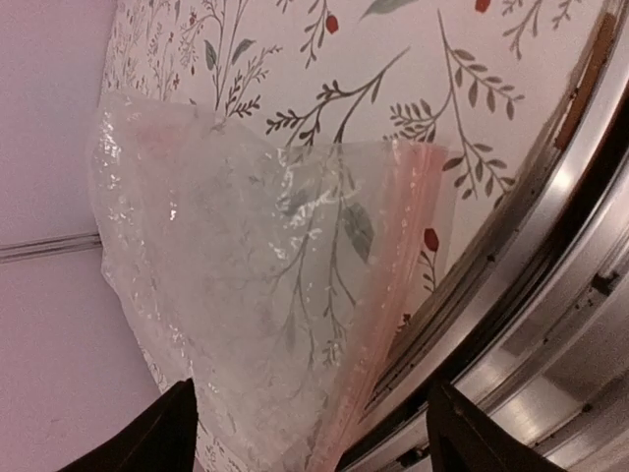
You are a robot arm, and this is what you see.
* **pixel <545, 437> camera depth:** 8.6 centimeters
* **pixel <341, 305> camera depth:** 15.3 centimeters
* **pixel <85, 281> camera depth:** 65.0 centimeters
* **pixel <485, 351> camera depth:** 10.5 centimeters
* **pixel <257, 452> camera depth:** 25.2 centimeters
